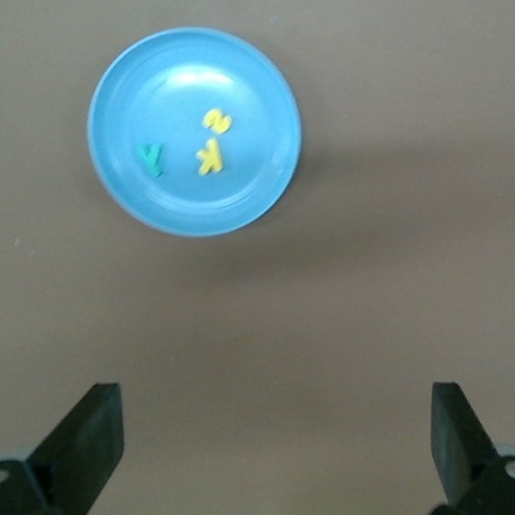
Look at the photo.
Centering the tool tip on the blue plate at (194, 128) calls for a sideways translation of 11 centimeters to the left.
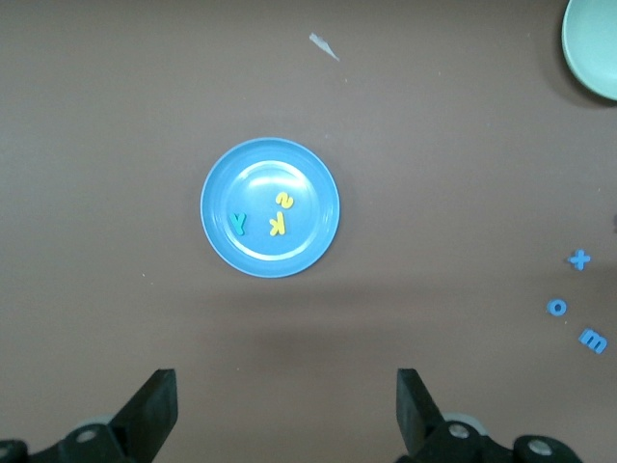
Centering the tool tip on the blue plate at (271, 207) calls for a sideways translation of 5 centimeters to the left.
